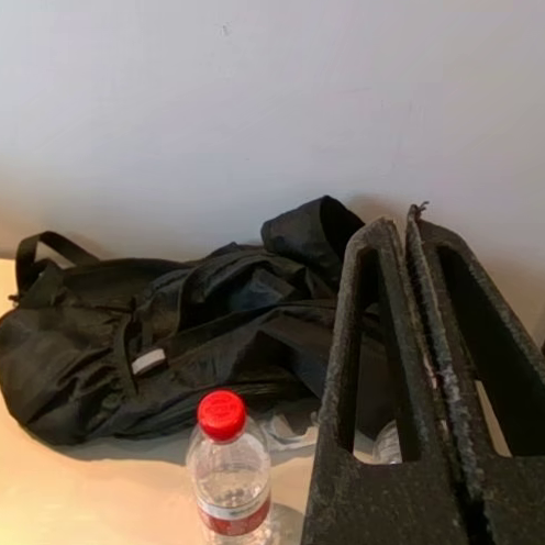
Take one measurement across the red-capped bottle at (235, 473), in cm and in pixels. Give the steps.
Actual size ~ 5.5 cm
Edges: (191, 475), (268, 472)
Size in the image = sqrt((268 - 191)**2 + (475 - 472)**2) = 77 px
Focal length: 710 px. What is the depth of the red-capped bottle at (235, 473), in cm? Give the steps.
Distance = focal length * actual size / size in the image = 710 * 5.5 / 77 = 50.7 cm
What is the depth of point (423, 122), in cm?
64.4
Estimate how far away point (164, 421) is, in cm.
61.4
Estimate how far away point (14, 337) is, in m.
0.66
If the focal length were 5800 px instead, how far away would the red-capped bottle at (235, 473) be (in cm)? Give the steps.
Distance = focal length * actual size / size in the image = 5800 * 5.5 / 77 = 414.3 cm
